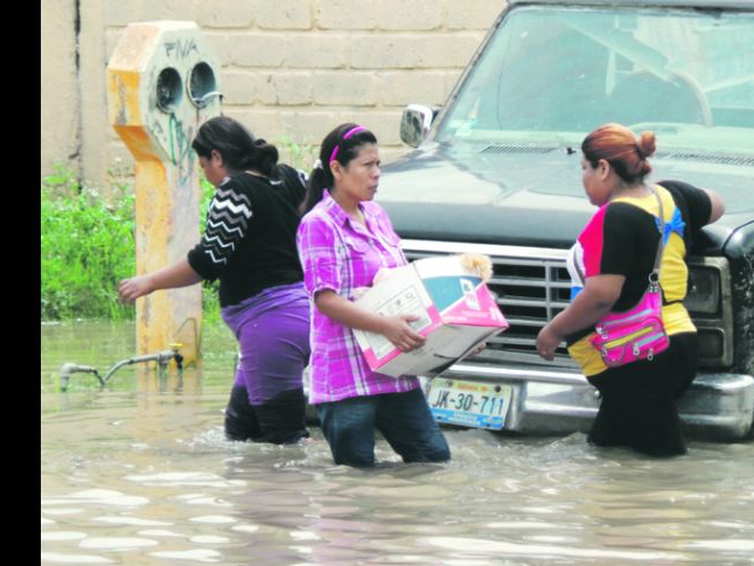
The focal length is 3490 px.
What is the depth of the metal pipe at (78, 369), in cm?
1826.6
